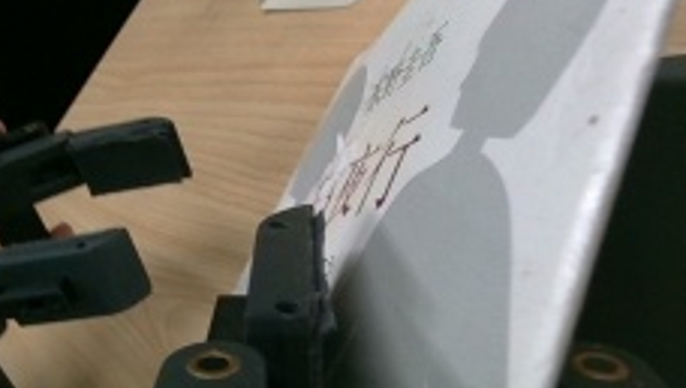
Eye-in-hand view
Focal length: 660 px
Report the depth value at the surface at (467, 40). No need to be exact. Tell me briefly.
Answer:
Roughly 12 cm from the viewpoint.
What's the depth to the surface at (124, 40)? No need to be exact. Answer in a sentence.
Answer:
It's about 52 cm away.
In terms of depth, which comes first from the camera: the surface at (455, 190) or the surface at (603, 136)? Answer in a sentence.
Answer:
The surface at (603, 136) is the nearer one.
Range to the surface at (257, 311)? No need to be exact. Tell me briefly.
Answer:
About 8 cm from the camera.
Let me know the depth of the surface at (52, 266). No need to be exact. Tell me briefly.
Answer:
Roughly 16 cm.
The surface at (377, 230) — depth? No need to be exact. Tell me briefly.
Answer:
About 12 cm from the camera.
